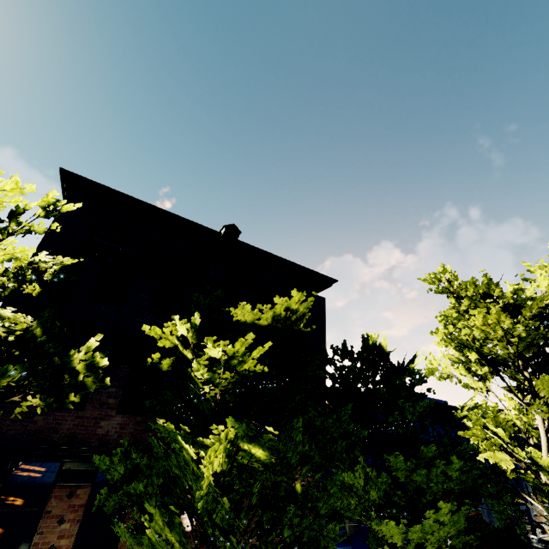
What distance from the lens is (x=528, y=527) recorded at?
16.8 meters

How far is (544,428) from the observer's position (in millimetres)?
12398

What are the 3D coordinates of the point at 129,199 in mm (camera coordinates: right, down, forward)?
(-5138, -2668, 9758)

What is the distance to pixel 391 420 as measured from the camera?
312 inches

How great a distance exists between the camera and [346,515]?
16.1 ft

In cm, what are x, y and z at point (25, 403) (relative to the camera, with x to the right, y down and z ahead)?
(-374, 194, 412)

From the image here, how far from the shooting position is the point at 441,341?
14.8 m

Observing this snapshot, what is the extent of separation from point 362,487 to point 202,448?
4.56m

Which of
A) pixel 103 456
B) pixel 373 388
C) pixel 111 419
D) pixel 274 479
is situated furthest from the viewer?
pixel 373 388

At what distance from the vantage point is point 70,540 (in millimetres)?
6449

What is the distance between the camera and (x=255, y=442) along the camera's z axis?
4.41m

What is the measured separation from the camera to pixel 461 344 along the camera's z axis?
14172 mm

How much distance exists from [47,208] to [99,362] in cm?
318

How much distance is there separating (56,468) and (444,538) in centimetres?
1939

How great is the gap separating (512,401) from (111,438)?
18.1 metres

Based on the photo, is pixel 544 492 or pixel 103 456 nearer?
pixel 103 456

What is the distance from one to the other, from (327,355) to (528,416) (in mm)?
12654

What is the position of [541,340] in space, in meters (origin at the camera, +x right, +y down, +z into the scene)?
(12.38, 3.08, 12.72)

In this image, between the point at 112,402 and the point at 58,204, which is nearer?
the point at 58,204

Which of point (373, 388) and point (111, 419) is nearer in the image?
point (111, 419)

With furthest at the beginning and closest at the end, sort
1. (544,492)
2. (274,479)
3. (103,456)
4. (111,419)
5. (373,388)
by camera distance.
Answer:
(544,492)
(373,388)
(111,419)
(103,456)
(274,479)

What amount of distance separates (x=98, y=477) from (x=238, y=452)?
50.9 ft

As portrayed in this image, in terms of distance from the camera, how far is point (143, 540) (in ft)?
14.9
